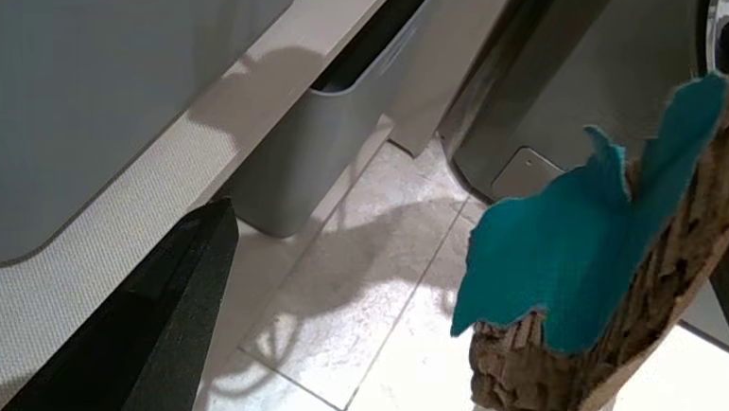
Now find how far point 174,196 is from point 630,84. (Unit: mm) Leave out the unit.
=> 489
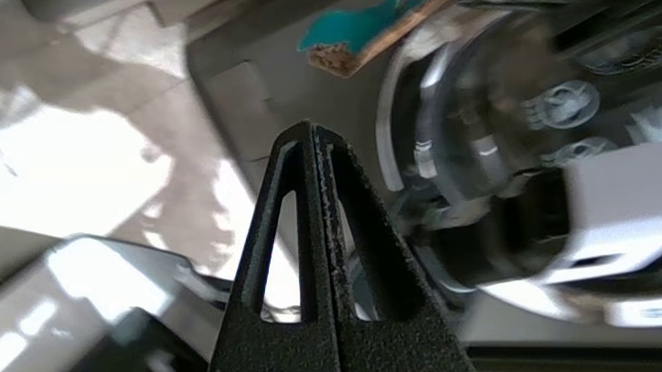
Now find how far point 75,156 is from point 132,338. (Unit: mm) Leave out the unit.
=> 354
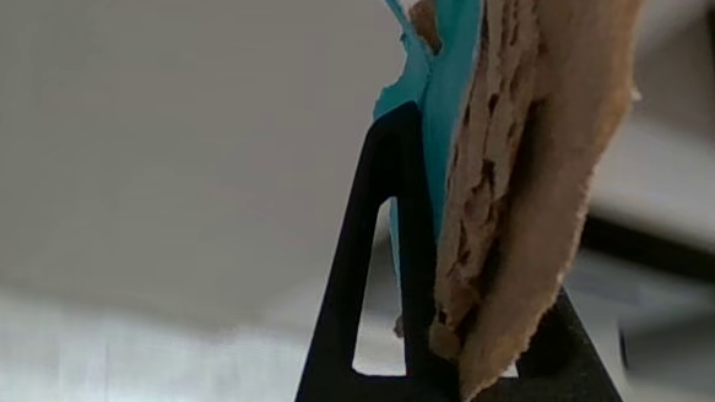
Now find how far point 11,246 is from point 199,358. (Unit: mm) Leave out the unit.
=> 222
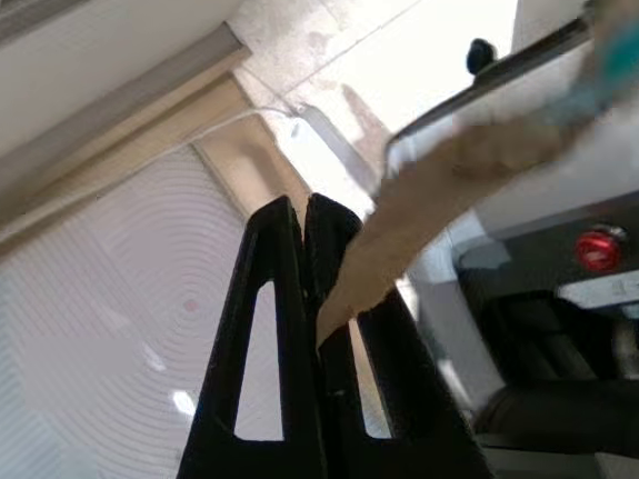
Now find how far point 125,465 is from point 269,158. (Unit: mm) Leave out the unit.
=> 502
